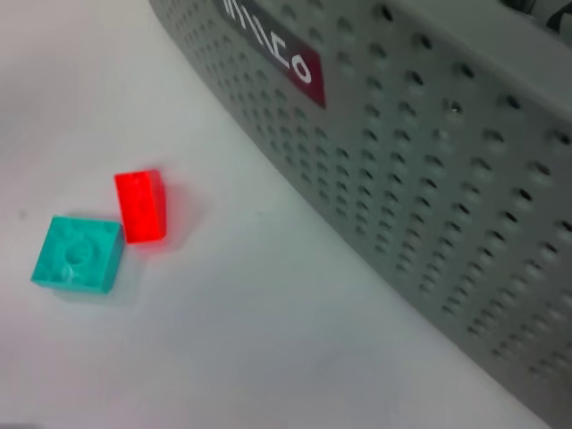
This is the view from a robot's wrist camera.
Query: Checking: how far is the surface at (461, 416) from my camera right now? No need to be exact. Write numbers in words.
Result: twenty centimetres
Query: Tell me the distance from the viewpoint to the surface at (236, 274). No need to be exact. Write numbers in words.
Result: twenty-four centimetres
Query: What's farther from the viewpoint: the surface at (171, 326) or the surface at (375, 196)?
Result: the surface at (171, 326)
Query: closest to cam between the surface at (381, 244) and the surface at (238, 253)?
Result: the surface at (381, 244)
